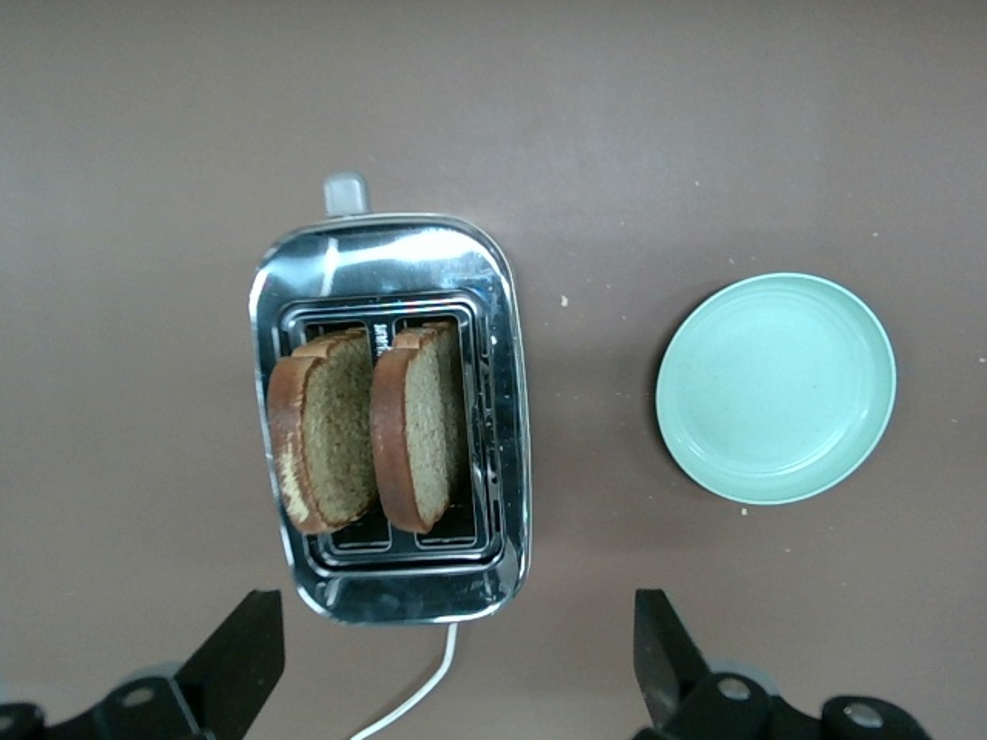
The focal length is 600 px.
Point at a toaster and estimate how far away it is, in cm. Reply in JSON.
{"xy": [386, 273], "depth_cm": 33.0}
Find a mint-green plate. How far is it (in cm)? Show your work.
Position in the image: (776, 376)
Edge pixels: (657, 388), (895, 388)
Size in the image = 895 − 657 = 238 px
Actual size ≈ 19.8 cm
Distance from the camera = focal length × actual size / size in the image = 600 × 19.8 / 238 = 49.9 cm
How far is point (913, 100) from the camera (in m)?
0.473
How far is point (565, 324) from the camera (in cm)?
51.5
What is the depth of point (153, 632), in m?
0.582
